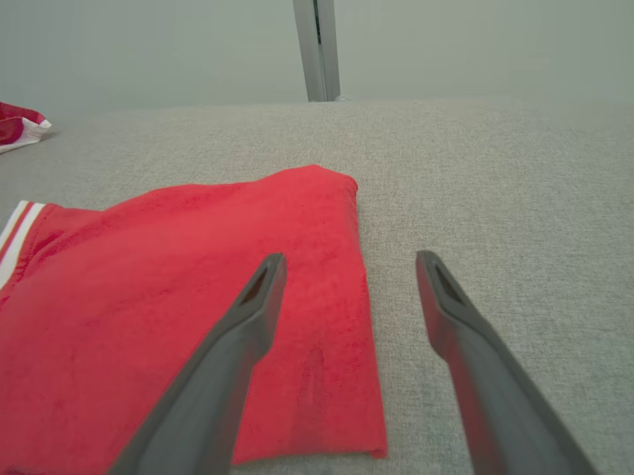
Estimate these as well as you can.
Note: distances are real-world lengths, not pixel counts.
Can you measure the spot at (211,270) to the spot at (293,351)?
6.2 centimetres.
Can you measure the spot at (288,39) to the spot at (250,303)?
70.1 centimetres.
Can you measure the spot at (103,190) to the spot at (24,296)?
14.4 centimetres.
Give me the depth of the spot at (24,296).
17.3 centimetres.
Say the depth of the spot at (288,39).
65.1 centimetres.
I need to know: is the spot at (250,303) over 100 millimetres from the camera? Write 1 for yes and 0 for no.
0
